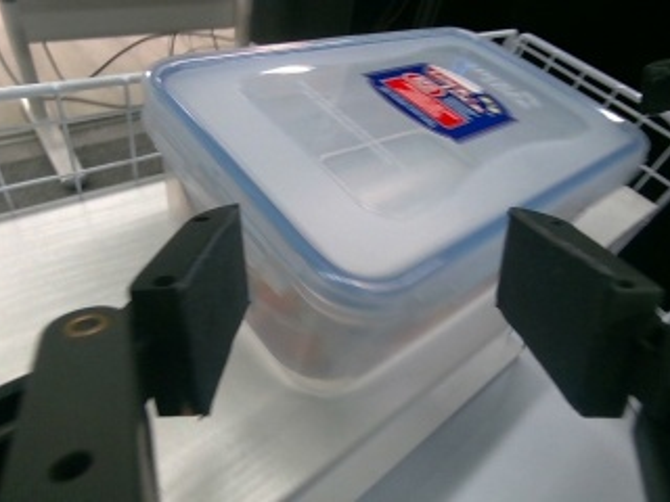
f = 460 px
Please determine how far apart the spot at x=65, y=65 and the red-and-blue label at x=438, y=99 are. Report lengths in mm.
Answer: ~2000 mm
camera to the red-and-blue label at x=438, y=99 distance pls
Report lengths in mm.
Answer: About 184 mm from the camera.
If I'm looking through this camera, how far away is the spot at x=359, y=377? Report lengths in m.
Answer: Roughly 0.160 m.
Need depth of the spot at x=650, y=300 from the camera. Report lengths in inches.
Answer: 2.9 in or so.
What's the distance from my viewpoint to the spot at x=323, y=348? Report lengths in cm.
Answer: 13.2 cm from the camera.
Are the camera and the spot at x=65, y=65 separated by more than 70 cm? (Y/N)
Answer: Y.
